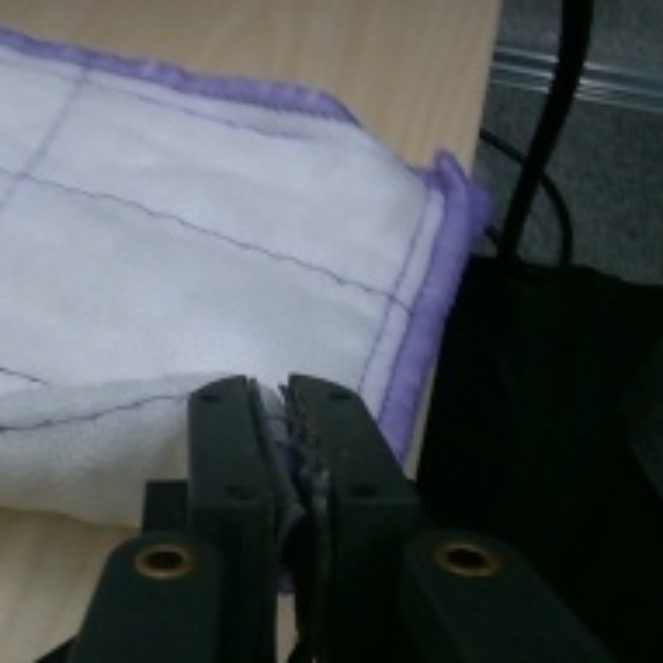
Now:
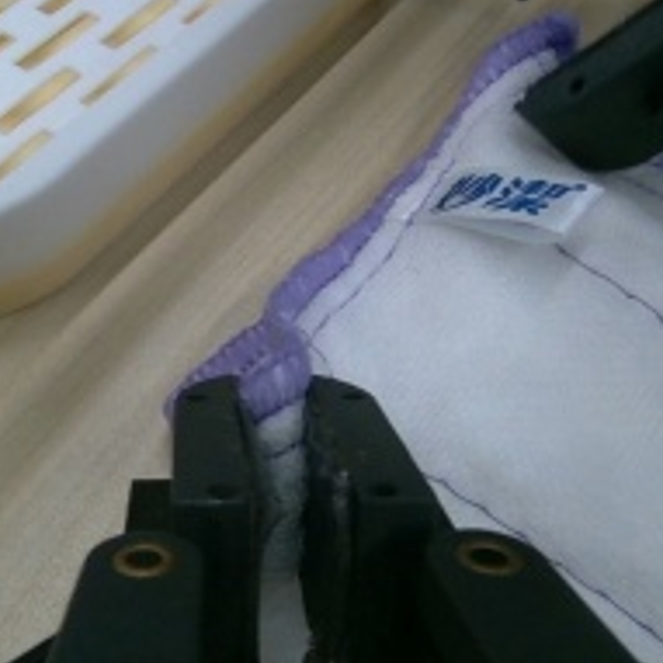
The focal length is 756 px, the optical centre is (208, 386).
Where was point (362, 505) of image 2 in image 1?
on the gripper
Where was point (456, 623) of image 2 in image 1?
on the gripper
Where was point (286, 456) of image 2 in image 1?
moved
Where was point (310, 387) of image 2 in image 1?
on the gripper
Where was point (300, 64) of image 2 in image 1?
out of view
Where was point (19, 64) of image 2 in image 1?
out of view
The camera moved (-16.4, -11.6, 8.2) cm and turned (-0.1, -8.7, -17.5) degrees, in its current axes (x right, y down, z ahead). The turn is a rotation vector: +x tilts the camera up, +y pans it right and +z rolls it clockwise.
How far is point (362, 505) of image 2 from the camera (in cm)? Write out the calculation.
Same point in image 1: it moves with the camera, so can't triangulate
Depth: about 7.1 cm
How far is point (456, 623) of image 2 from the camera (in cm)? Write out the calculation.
Same point in image 1: it moves with the camera, so can't triangulate
Depth: about 6.0 cm
